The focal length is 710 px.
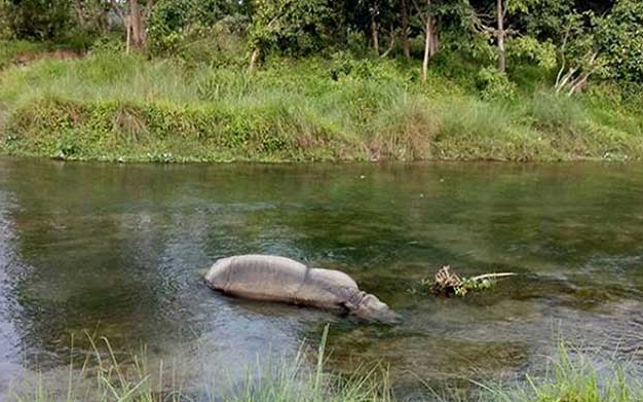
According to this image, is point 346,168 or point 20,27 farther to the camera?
point 20,27

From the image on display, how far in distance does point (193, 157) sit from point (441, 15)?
7.92m

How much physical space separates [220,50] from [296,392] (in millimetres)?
16179

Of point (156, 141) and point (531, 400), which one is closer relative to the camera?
point (531, 400)

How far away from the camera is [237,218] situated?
9.18 m

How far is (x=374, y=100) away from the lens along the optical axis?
15.0 m

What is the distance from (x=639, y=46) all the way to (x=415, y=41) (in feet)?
20.4

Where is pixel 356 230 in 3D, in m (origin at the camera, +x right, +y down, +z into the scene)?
(0.44, 0.36, 8.70)

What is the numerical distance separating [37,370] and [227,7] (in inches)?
646

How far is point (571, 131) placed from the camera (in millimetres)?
15791

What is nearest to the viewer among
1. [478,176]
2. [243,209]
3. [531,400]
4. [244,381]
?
[531,400]

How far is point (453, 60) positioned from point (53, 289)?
1468 centimetres

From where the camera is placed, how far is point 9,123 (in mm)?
14160

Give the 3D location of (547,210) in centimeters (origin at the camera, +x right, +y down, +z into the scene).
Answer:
(323, 13, 1001)

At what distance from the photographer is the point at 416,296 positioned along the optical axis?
6.29 m

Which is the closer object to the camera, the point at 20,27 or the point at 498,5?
the point at 498,5

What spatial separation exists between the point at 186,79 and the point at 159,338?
1161cm

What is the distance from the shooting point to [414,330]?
5.48m

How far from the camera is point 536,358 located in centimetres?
497

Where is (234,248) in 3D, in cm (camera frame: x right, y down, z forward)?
(-93, 50, 780)

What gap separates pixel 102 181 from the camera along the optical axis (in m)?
11.4

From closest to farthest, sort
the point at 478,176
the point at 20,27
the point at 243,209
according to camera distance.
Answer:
the point at 243,209 < the point at 478,176 < the point at 20,27

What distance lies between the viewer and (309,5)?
60.0ft
